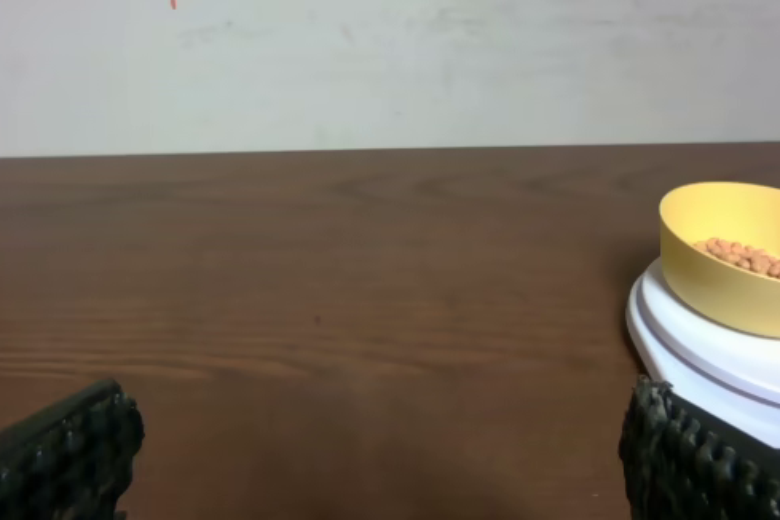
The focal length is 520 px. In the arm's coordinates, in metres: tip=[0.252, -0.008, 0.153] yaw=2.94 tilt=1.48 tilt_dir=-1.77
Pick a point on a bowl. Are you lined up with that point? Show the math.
Bowl: at (774, 257)
Going straight down, the gripper lands: below the picture
Gap right in the picture ≈ 0.252 m
Gap up in the picture ≈ 0.213 m
Picture right, in the arm's axes = (cos(yaw), sin(yaw)) = (cos(2.94), sin(2.94)) = (-0.980, 0.200)
Picture up, in the arm's axes = (-sin(yaw), cos(yaw)) = (-0.200, -0.980)
Move = gap right × picture right + gap up × picture up = 0.252 × (-0.980, 0.200) + 0.213 × (-0.200, -0.980) = (-0.290, -0.158) m
Goal = tip + move = (0.252, -0.008) + (-0.290, -0.158) = (-0.038, -0.166) m
Distance to move = √((-0.290)² + (-0.158)²) = 0.330 m
Lined up (within 0.02 m)? 0.330 ≥ 0.02, so no
